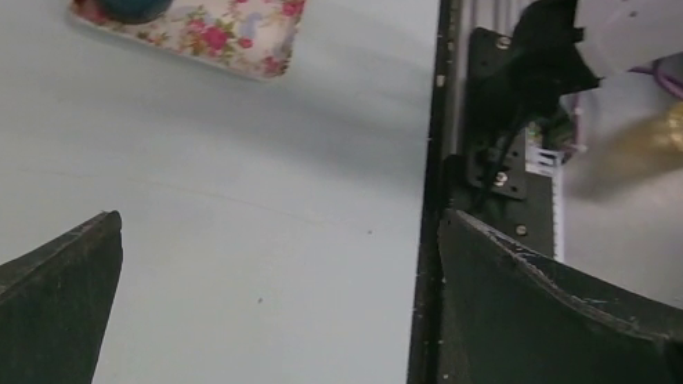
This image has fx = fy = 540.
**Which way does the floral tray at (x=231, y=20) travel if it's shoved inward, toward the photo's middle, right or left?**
right

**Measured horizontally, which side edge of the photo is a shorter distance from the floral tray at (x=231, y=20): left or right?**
left

